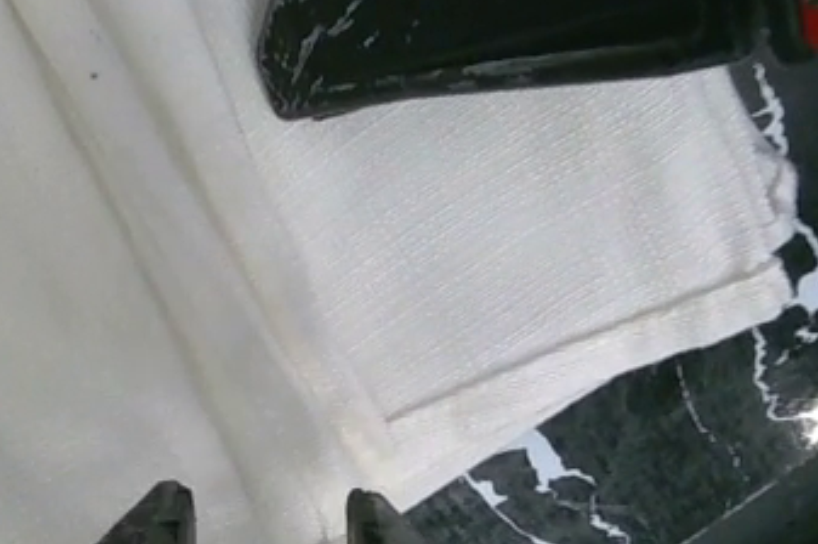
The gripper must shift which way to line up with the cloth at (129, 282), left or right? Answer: Left.
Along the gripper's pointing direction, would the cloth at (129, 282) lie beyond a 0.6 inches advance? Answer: Yes.
